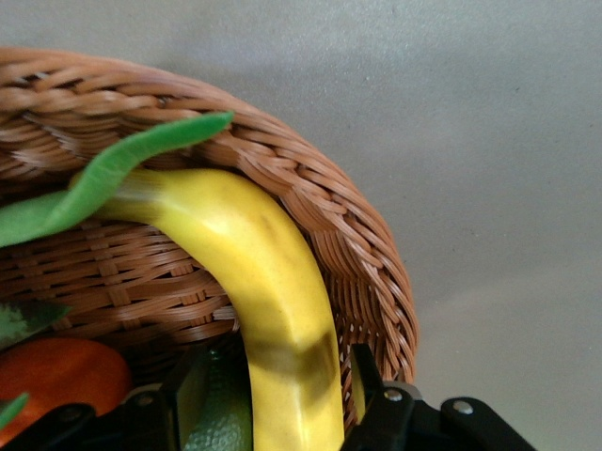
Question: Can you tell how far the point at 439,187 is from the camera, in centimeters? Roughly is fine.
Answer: Roughly 21 cm.

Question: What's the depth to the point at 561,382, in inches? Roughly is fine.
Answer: Roughly 11 in.

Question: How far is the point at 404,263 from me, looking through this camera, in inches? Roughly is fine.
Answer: Roughly 9 in.

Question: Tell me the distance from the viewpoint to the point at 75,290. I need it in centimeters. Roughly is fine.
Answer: Roughly 17 cm.

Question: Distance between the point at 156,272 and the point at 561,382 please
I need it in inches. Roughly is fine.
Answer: Roughly 12 in.

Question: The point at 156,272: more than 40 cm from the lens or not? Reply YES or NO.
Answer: NO.

